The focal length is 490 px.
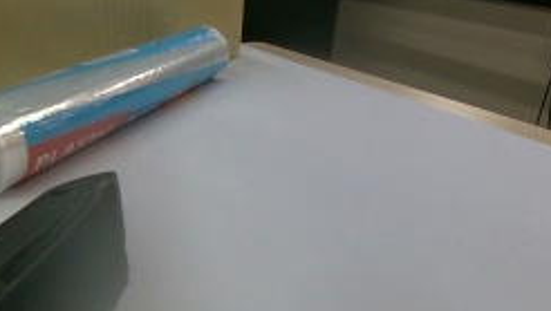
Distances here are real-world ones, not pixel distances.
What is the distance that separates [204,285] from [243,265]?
24mm

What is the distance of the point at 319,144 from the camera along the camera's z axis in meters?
0.405

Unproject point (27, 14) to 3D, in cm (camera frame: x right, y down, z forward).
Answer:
(-22.6, -13.0, 46.6)

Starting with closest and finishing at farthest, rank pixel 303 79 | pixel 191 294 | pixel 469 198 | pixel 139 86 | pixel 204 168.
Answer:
pixel 191 294 < pixel 469 198 < pixel 204 168 < pixel 139 86 < pixel 303 79

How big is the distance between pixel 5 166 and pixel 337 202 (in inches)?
8.04

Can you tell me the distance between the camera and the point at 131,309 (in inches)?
9.19

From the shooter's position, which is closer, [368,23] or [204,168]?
[204,168]

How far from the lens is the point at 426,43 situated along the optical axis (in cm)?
166.1

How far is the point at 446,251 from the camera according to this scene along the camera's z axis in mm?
274

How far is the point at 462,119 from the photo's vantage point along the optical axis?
467mm

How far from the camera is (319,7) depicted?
1316mm

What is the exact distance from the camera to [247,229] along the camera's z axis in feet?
0.959

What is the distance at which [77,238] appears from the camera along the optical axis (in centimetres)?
7.6

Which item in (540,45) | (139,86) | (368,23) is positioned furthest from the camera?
(368,23)

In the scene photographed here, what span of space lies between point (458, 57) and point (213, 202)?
1.471m

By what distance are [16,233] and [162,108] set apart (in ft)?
1.343

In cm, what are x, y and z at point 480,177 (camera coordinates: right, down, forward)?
(15.6, 1.7, 35.8)

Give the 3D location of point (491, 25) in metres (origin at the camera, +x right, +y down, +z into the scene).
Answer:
(0.678, -0.407, 1.473)

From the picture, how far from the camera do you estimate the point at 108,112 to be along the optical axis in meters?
0.375

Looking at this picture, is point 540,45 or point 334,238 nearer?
point 334,238

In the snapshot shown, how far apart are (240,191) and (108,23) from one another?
28.7 centimetres

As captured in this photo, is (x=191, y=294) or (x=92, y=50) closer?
(x=191, y=294)

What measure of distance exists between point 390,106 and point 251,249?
278 mm
